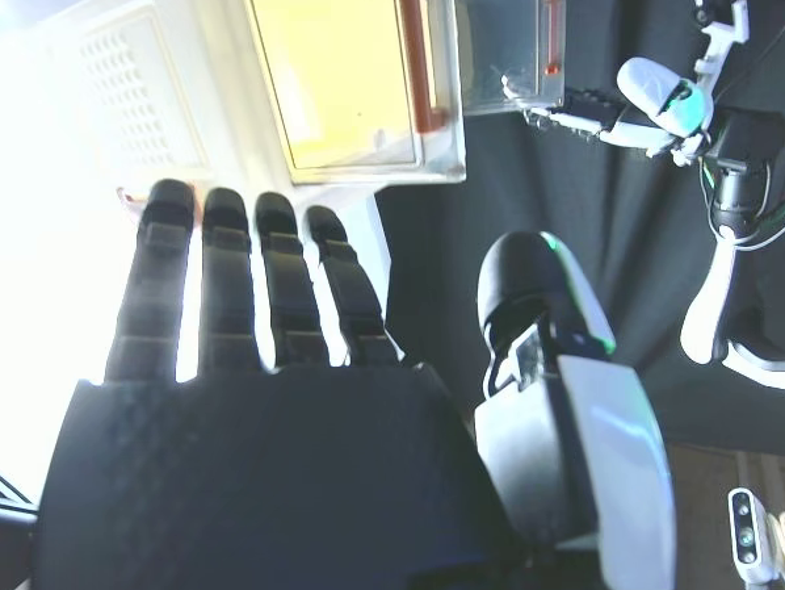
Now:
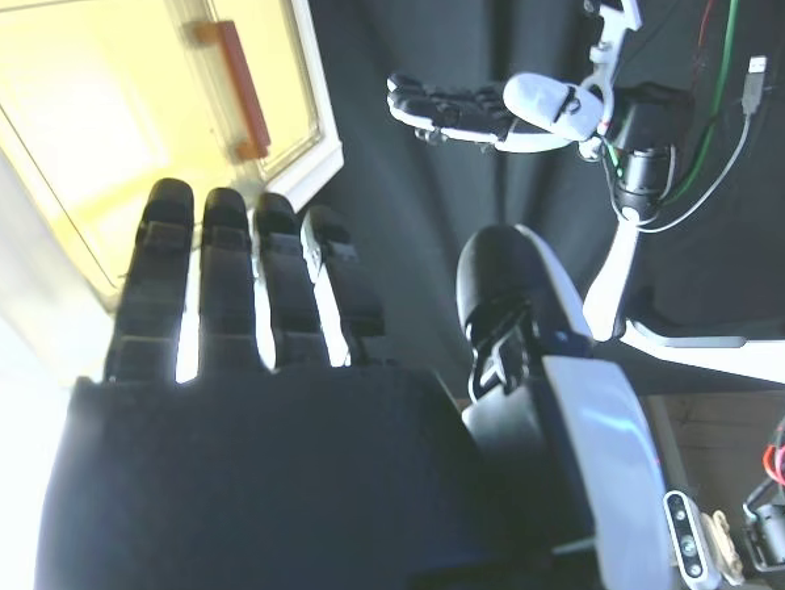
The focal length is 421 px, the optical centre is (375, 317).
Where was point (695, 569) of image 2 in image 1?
[748, 557]
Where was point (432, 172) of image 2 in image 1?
[537, 185]
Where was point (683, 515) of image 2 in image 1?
[746, 511]
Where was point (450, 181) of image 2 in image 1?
[554, 195]
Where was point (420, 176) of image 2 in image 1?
[525, 187]
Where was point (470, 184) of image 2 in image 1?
[573, 199]
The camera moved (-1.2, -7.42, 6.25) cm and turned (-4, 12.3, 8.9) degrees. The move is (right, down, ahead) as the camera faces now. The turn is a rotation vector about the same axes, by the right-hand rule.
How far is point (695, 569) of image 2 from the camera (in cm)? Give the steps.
Same point in image 1: (748, 557)
Lens distortion: too large to triangulate
Depth by eye ≈ 31.4 cm
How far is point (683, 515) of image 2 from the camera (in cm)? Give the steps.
Same point in image 1: (746, 511)
Lens distortion: too large to triangulate
Depth by eye ≈ 34.3 cm
